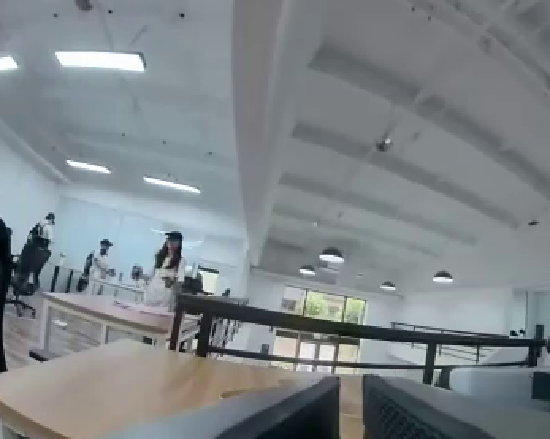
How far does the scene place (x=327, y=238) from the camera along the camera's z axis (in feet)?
20.567

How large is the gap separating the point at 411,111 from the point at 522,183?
251.8 cm

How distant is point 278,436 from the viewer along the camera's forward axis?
6.5 centimetres

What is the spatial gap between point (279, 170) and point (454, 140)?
2.962 meters

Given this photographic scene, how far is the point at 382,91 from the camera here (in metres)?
2.437

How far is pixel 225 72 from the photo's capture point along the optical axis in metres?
2.975

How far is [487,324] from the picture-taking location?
378.0cm

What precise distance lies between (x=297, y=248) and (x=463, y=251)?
15.101 feet

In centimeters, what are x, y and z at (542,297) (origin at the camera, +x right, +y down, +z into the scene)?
(575.8, 155.4, 295.0)

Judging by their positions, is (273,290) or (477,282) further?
(273,290)

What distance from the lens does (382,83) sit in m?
2.448

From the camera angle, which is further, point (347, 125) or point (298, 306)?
point (298, 306)

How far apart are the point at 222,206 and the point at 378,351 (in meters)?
6.013

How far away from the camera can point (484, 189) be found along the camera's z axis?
3268mm

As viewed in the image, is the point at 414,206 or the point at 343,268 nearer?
the point at 414,206

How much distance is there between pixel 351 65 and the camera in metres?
2.461

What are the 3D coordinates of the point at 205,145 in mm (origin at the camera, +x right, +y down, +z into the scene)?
(-1293, -1352, 4560)

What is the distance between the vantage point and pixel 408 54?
6.683ft

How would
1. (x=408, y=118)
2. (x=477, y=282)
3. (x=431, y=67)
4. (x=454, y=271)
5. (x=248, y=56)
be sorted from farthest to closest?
(x=454, y=271)
(x=477, y=282)
(x=408, y=118)
(x=431, y=67)
(x=248, y=56)

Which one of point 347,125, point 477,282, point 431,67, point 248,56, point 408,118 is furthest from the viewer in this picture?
point 477,282

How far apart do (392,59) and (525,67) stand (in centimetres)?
132.7

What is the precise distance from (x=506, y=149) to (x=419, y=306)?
16.341 ft

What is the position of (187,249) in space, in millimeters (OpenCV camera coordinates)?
(-1945, 625, 5497)
